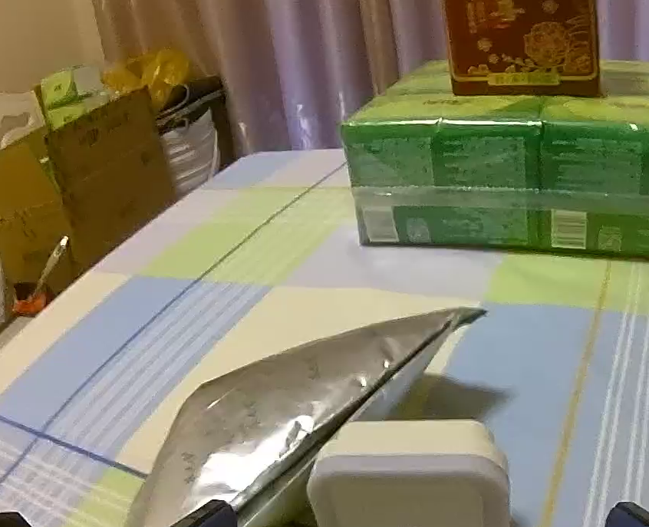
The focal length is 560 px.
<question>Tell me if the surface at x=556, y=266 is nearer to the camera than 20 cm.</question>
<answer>No</answer>
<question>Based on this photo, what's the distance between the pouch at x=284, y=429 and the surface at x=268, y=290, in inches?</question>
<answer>Roughly 8 in in a straight line.</answer>
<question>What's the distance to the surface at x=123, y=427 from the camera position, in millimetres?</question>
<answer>It's about 294 mm away.</answer>
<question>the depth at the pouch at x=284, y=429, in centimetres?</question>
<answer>Depth: 19 cm.</answer>
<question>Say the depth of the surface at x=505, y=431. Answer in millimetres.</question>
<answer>The camera is 234 mm from the surface at x=505, y=431.</answer>
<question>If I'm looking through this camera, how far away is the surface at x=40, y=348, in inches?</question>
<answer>Depth: 16 in.</answer>
